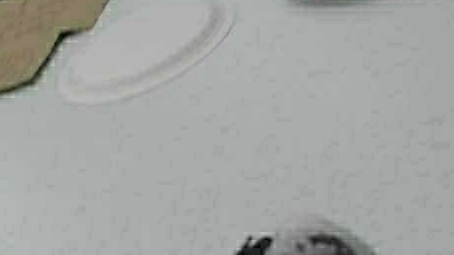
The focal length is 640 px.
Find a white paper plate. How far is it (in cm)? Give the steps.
Position in the image: (142, 51)
Opposite edges: (60, 89), (227, 8)
Apparent span = sqrt((227 - 60)^2 + (89 - 8)^2) = 186 px
Physical span ≈ 20.5 cm
Distance = focal length * physical span / apparent span = 640 * 20.5 / 186 = 70.5 cm
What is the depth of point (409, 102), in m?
0.481
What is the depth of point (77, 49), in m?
0.775
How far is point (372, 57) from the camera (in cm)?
54.5
